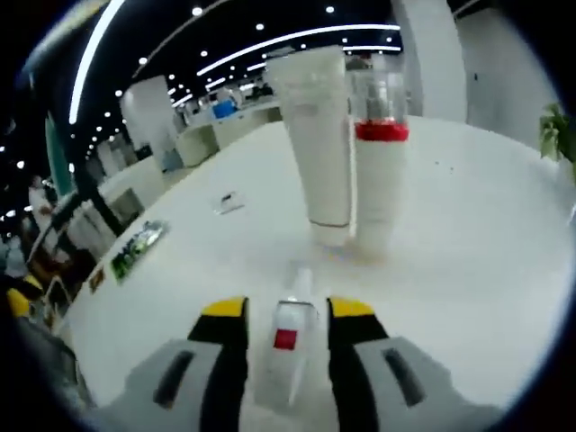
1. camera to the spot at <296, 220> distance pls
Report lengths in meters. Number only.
0.246
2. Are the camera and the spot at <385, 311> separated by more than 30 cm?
No.
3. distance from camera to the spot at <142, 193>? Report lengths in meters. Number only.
1.452
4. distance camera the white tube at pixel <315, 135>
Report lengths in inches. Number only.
4.9
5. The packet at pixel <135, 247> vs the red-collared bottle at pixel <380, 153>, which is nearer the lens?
red-collared bottle
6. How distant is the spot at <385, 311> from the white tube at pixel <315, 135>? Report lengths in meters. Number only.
0.150
